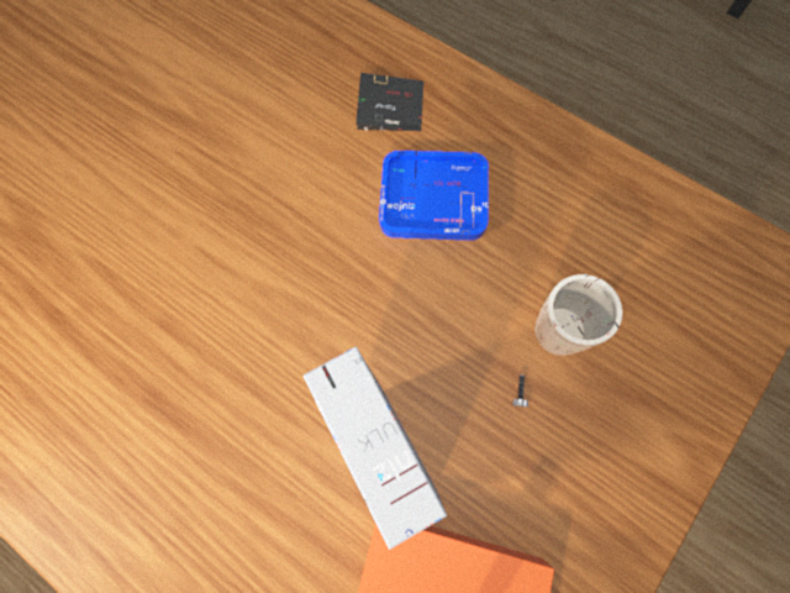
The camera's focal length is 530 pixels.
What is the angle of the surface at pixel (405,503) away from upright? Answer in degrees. 90°
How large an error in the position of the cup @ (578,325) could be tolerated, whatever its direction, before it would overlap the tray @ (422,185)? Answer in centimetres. 8.1 cm
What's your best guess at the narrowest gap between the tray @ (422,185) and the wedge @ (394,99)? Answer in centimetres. 2.9 cm
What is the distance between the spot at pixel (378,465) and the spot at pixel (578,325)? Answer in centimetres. 25.7 cm
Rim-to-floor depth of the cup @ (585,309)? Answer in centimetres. 6.5 cm
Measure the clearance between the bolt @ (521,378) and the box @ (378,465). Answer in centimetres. 8.3 cm
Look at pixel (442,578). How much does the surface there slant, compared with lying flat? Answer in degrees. 0°
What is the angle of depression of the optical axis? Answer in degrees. 73°
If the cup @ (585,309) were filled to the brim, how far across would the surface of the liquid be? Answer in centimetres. 4.4 cm
